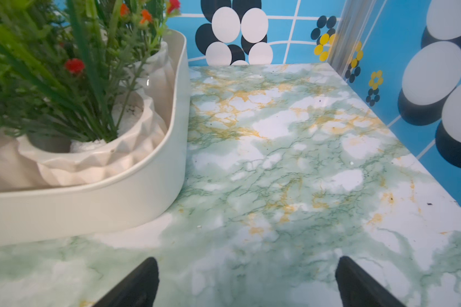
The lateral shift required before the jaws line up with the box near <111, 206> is nine centimetres to the left.
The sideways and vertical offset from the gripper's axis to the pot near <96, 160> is nine centimetres to the left and four centimetres up.
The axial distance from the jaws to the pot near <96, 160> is four centimetres.
